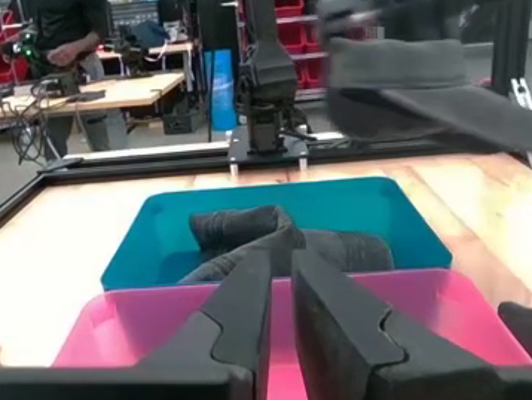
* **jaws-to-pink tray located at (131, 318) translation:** Left 8.9cm, down 14.9cm, forward 19.9cm.
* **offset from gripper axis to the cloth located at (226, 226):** Left 2.5cm, down 15.2cm.
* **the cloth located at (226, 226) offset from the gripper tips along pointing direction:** 37.0cm.
